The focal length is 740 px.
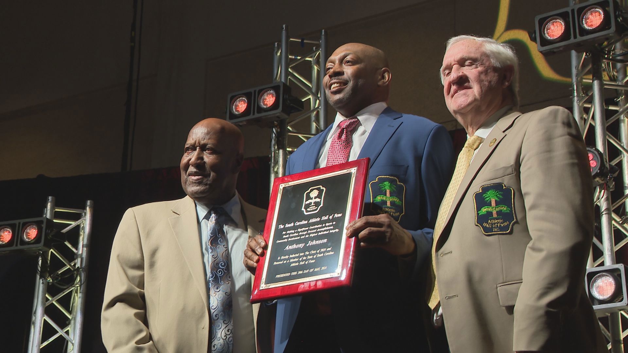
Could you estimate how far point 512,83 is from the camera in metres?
2.35

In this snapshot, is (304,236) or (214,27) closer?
(304,236)

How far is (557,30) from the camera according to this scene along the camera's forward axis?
425cm

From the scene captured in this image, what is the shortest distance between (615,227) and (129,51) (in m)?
5.77

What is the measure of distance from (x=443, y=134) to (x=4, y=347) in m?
6.12

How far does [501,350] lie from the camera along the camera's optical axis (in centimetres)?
189

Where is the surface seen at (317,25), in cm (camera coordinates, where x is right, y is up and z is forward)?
(4, 156, 758)

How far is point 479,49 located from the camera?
2342 millimetres

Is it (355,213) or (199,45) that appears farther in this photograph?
(199,45)

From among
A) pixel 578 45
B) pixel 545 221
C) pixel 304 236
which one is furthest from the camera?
pixel 578 45

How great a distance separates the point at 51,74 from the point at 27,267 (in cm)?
255

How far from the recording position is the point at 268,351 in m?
2.52

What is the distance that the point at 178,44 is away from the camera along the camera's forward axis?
843 cm

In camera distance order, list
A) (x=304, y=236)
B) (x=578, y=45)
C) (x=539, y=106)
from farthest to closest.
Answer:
(x=539, y=106), (x=578, y=45), (x=304, y=236)

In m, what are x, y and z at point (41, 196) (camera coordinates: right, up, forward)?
(-2.80, -0.21, 7.57)

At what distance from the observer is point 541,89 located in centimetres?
634

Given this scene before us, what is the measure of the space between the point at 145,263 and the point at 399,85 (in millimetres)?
4892

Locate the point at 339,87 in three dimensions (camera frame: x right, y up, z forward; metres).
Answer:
(0.09, 0.32, 2.61)

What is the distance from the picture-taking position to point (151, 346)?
248 centimetres

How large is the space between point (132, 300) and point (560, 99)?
4.62 m

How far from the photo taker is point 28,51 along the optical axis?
28.9 feet

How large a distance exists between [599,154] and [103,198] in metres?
4.92
